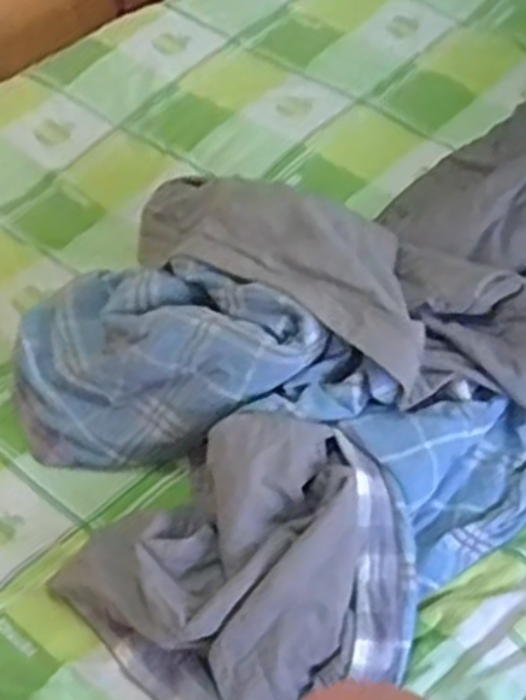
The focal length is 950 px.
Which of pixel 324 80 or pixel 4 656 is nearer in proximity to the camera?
pixel 4 656

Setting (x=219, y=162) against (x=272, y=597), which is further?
(x=219, y=162)

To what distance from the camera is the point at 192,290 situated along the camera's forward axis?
4.476ft

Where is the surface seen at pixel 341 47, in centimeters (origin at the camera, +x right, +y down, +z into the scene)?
(15.6, -56.8, 192.4)

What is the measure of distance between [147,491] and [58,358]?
25.2 centimetres

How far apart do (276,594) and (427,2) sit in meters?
1.292

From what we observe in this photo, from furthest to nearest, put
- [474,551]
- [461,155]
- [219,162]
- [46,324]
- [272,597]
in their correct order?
[219,162] > [461,155] > [46,324] > [474,551] > [272,597]

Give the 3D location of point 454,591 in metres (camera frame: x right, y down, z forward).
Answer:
(0.245, 0.309, 1.180)

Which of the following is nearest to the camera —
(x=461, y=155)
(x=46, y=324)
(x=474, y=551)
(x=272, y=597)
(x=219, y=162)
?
(x=272, y=597)

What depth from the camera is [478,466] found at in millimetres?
1240

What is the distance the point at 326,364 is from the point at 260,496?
0.694 ft

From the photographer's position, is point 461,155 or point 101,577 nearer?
point 101,577

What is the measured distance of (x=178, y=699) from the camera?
1.085 meters

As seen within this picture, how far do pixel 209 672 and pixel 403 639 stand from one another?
0.230 m

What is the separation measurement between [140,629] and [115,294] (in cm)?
51.0

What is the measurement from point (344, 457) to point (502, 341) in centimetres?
26.7

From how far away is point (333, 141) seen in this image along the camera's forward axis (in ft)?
5.510

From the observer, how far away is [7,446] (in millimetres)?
1372

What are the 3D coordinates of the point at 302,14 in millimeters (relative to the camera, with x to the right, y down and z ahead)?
(81, -633, 1954)

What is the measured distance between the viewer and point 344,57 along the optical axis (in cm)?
192.4

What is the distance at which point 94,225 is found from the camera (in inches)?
64.77

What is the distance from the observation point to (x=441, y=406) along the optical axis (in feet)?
4.132

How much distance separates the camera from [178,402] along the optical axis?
1.266 m
